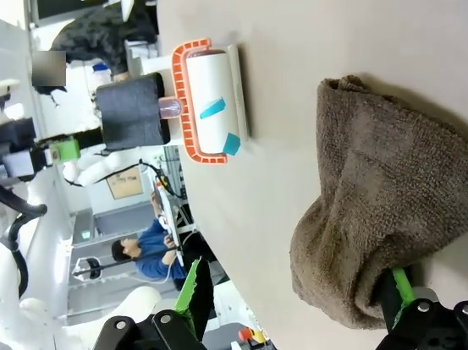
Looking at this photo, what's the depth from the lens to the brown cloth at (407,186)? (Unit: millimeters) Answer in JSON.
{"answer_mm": 122}
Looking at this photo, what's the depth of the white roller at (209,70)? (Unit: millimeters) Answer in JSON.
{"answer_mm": 287}
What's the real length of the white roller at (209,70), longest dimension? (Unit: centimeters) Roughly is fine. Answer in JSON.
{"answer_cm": 10}
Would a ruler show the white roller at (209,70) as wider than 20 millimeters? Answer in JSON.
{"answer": true}
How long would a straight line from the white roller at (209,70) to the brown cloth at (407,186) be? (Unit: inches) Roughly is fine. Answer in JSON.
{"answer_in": 9}
